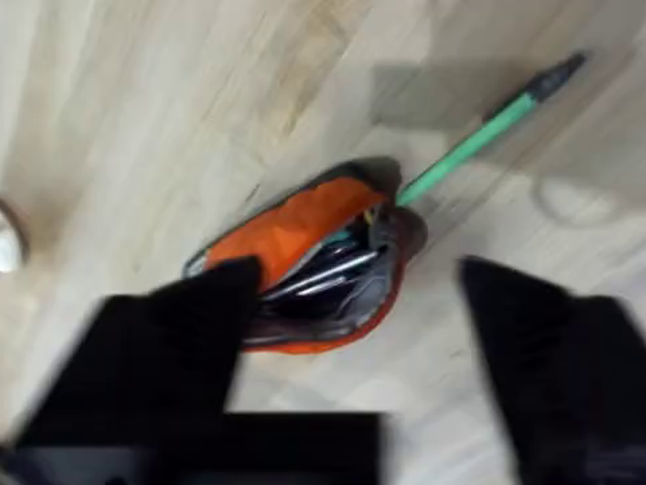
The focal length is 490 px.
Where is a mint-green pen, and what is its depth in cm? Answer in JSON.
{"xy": [551, 78], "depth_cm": 27.9}
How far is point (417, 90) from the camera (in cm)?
31.8
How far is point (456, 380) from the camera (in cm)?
40.7
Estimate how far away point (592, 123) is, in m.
0.288
